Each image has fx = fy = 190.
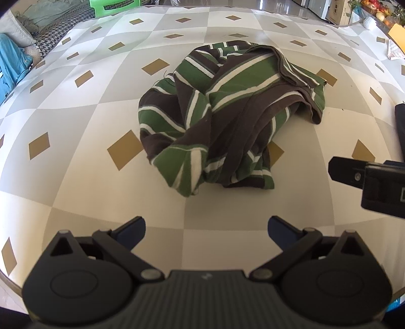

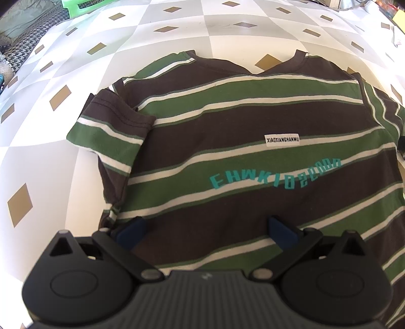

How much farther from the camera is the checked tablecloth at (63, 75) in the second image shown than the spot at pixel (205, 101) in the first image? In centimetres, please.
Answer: 11.3 centimeters
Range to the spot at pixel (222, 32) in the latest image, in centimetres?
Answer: 26.6 centimeters
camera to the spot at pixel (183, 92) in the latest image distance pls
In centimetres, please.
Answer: 18.6 centimeters
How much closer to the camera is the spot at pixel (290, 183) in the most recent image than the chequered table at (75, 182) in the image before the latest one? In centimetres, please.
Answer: 5.0 centimeters
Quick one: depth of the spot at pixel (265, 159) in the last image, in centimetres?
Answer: 15.5 centimeters
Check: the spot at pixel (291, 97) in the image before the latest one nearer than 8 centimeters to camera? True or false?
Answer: false
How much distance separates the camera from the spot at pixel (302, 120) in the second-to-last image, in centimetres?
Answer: 23.4 centimeters
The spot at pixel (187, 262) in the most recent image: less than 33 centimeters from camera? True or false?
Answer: true
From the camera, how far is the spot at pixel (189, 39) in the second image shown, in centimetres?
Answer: 25.6 centimeters
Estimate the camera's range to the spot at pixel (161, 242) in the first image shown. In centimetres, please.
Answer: 17.4 centimeters
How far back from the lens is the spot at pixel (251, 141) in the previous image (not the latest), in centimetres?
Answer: 16.3 centimeters
